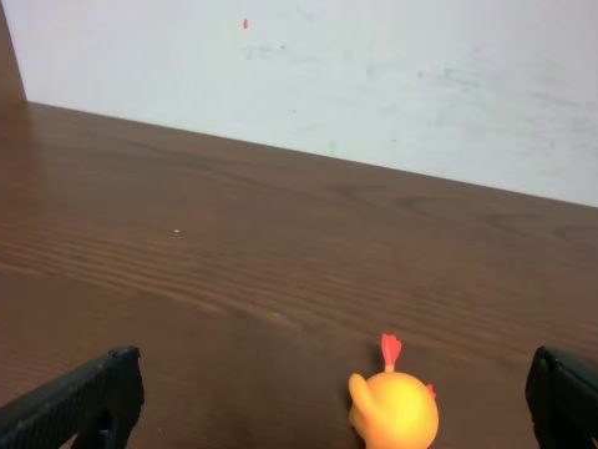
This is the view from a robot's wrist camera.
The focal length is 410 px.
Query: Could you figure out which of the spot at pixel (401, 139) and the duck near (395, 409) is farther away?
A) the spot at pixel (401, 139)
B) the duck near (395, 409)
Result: A
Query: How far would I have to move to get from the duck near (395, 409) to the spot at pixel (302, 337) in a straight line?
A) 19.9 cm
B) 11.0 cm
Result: B
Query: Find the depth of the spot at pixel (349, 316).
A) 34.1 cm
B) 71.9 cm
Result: A
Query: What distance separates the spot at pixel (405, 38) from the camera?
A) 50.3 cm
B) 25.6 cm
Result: A
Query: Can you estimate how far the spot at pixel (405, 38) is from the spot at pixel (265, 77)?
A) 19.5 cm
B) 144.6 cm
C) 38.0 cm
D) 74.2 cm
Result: A
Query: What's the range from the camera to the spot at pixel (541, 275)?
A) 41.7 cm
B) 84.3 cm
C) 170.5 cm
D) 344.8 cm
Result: A
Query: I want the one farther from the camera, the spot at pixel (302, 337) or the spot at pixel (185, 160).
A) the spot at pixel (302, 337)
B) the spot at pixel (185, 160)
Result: B
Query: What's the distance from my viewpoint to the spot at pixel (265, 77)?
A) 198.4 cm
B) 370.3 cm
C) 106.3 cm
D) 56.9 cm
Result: D
